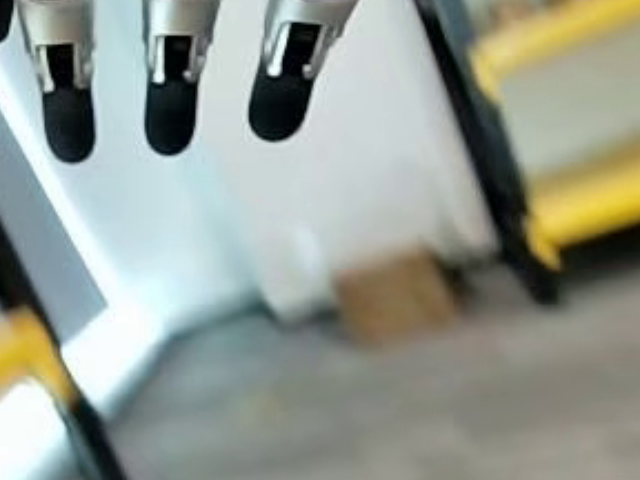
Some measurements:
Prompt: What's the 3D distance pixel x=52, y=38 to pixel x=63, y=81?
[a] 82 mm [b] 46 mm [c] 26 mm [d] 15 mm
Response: d

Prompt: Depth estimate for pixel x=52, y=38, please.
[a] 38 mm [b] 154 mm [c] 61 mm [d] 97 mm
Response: b

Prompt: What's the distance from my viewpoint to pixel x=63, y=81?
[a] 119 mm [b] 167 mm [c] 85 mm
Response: b

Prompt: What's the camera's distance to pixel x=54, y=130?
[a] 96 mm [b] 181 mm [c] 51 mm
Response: b

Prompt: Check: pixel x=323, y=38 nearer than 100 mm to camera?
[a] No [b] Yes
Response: a

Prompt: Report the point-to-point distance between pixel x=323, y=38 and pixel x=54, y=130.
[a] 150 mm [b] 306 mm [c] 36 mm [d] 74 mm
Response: d

